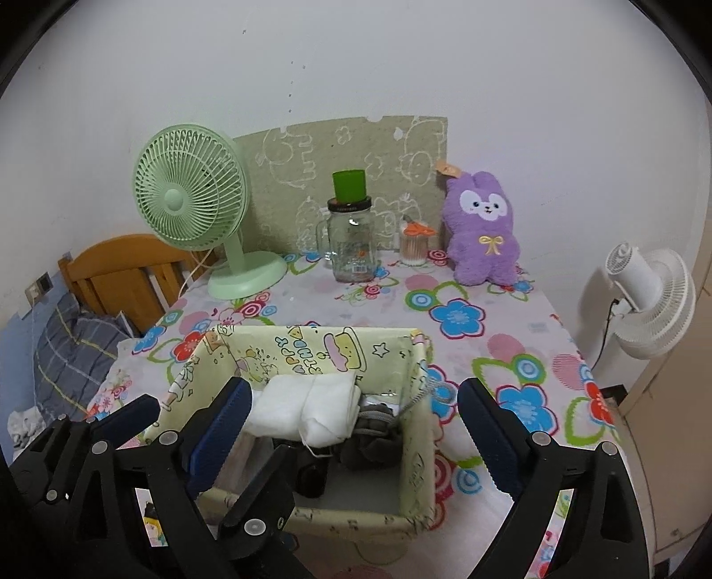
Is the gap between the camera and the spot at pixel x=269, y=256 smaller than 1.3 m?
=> yes
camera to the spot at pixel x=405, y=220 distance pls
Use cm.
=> approximately 50.4 cm
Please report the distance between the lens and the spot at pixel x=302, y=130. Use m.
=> approximately 0.453 m
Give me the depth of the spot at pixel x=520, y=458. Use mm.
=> approximately 60 mm
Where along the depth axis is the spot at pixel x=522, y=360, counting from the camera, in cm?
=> approximately 29.1 cm
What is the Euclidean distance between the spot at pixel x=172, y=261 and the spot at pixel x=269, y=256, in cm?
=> approximately 31.6 cm
